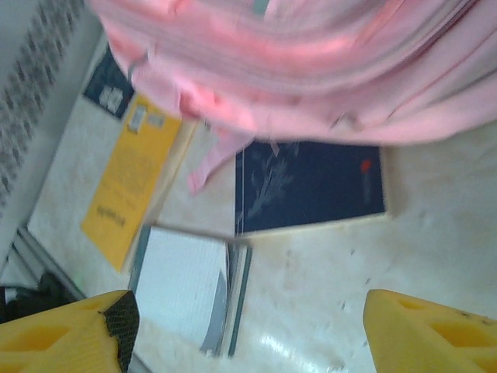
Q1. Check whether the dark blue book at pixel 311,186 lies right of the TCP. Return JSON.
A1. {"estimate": true}

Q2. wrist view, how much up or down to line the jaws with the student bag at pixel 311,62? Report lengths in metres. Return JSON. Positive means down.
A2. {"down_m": -0.063}

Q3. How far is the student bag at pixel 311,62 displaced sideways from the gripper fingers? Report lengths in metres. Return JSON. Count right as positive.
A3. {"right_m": 0.033}

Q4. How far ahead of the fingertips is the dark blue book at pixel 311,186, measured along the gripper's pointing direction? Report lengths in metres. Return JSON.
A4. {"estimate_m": 0.140}

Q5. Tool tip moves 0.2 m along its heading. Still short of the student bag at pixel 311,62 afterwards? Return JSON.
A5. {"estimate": false}

